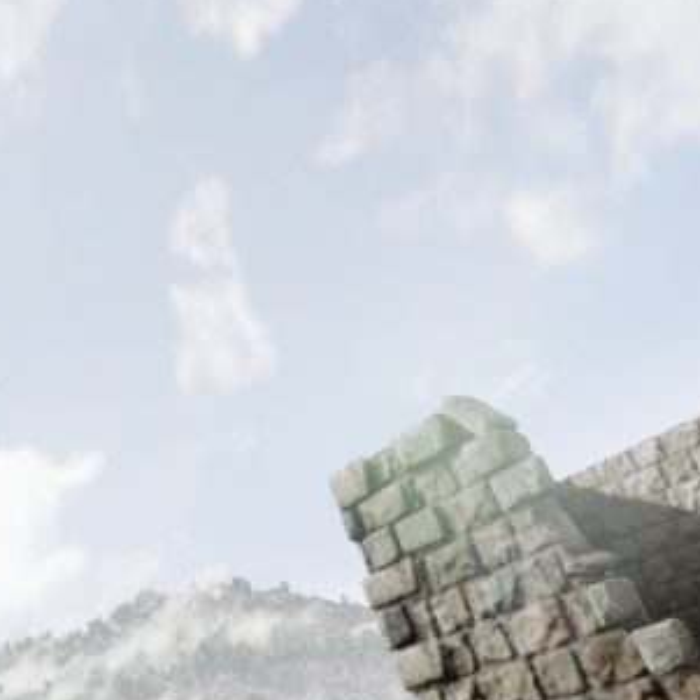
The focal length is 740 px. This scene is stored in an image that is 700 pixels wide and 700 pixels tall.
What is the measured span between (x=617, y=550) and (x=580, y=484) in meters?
1.15

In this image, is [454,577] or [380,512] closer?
[454,577]

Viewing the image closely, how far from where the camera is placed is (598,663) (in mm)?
6427

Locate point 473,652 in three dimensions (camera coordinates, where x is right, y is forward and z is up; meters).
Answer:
(1.16, 7.06, -2.98)

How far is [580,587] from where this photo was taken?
262 inches

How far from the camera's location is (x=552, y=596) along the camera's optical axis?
266 inches

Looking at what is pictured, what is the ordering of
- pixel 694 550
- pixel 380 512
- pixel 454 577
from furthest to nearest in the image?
pixel 694 550
pixel 380 512
pixel 454 577

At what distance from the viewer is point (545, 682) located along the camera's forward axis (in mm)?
6629

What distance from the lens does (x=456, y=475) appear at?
7.54 m

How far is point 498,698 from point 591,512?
19.5 feet

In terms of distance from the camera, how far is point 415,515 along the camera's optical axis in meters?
7.68

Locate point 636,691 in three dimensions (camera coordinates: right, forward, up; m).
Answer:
(2.33, 6.22, -2.90)

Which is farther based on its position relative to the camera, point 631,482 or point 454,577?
point 631,482

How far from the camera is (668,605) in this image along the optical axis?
447 inches

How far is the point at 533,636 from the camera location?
678 cm

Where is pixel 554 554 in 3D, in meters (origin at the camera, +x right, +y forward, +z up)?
(1.79, 6.84, -1.92)

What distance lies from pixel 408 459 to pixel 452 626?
1.73 m

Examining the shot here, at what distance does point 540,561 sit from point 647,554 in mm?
5624

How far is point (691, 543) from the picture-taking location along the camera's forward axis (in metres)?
11.4

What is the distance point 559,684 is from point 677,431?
20.5ft

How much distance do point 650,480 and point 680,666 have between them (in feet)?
20.1

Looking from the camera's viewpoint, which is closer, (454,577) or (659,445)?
(454,577)

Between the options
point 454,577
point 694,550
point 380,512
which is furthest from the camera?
point 694,550
